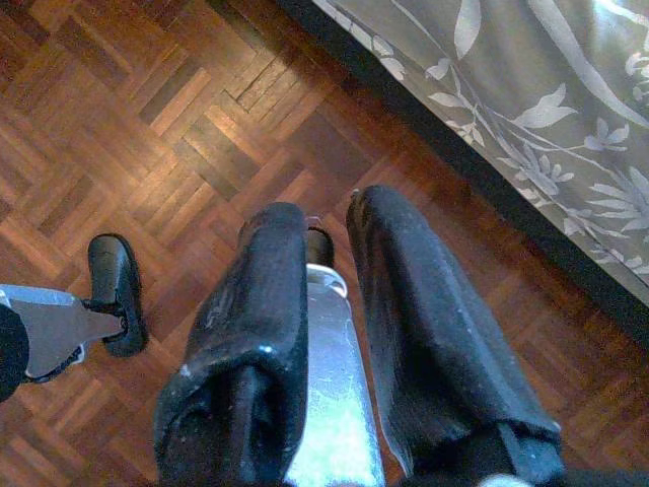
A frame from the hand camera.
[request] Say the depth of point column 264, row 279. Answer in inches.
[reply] Roughly 2.4 in.
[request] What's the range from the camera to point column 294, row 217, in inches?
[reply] Roughly 3.3 in.
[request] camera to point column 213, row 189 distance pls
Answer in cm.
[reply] Roughly 66.4 cm.
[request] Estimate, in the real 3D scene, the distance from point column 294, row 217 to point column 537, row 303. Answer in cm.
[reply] Roughly 69.7 cm.
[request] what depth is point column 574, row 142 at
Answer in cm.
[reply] Roughly 34.4 cm.
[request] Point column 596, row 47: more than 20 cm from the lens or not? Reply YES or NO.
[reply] YES.
